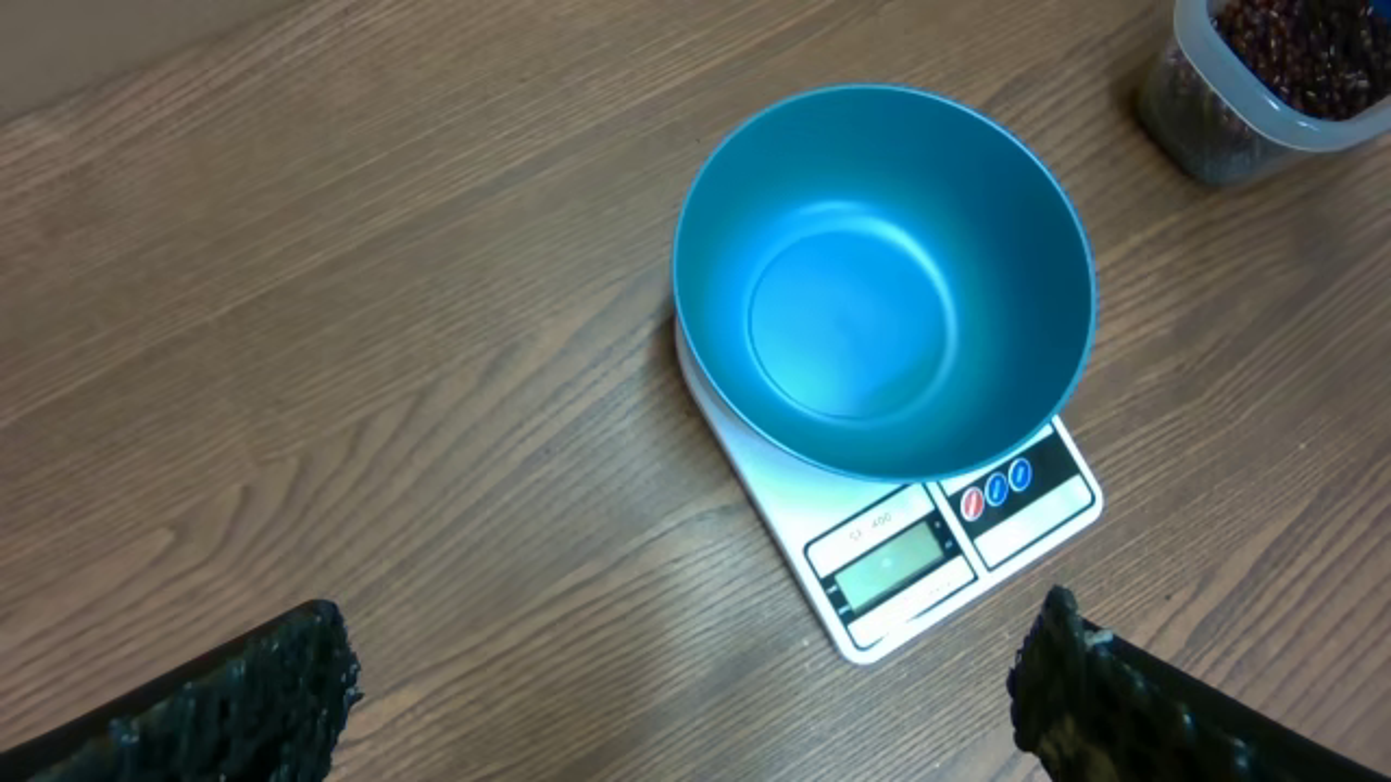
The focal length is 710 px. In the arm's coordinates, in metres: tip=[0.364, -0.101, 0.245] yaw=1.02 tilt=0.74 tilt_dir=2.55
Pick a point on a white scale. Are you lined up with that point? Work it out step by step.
White scale: at (896, 550)
Going straight down, the gripper lands at: (671, 611)
Error right in the picture ≈ 0.105 m
Error up in the picture ≈ 0.028 m
Picture right, in the arm's axes = (cos(yaw), sin(yaw)) = (cos(1.02), sin(1.02)) = (0.523, 0.852)
Picture up, in the arm's axes = (-sin(yaw), cos(yaw)) = (-0.852, 0.523)
Move = error right × picture right + error up × picture up = 0.105 × (0.523, 0.852) + 0.028 × (-0.852, 0.523) = (0.031, 0.104) m
New position = tip + move = (0.364, -0.101) + (0.031, 0.104) = (0.395, 0.003) m
Distance to move = √(0.031² + 0.104²) = 0.109 m
Lined up (within 0.02 m)? 0.109 ≥ 0.02, so no
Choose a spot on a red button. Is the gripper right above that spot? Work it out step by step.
Red button: at (972, 500)
Going straight down, the gripper lands at: (671, 611)
Error right in the picture ≈ 0.143 m
Error up in the picture ≈ 0.052 m
Picture right, in the arm's axes = (cos(yaw), sin(yaw)) = (cos(1.02), sin(1.02)) = (0.523, 0.852)
Picture up, in the arm's axes = (-sin(yaw), cos(yaw)) = (-0.852, 0.523)
Move = error right × picture right + error up × picture up = 0.143 × (0.523, 0.852) + 0.052 × (-0.852, 0.523) = (0.030, 0.149) m
New position = tip + move = (0.364, -0.101) + (0.030, 0.149) = (0.394, 0.048) m
Distance to move = √(0.030² + 0.149²) = 0.152 m
Lined up (within 0.02 m)? 0.152 ≥ 0.02, so no
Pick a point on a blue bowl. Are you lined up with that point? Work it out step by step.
Blue bowl: at (885, 274)
Going straight down, the gripper lands at: (671, 611)
Error right in the picture ≈ 0.099 m
Error up in the picture ≈ 0.157 m
Picture right, in the arm's axes = (cos(yaw), sin(yaw)) = (cos(1.02), sin(1.02)) = (0.523, 0.852)
Picture up, in the arm's axes = (-sin(yaw), cos(yaw)) = (-0.852, 0.523)
Move = error right × picture right + error up × picture up = 0.099 × (0.523, 0.852) + 0.157 × (-0.852, 0.523) = (-0.082, 0.166) m
New position = tip + move = (0.364, -0.101) + (-0.082, 0.166) = (0.282, 0.065) m
Distance to move = √((-0.082)² + 0.166²) = 0.185 m
Lined up (within 0.02 m)? 0.185 ≥ 0.02, so no
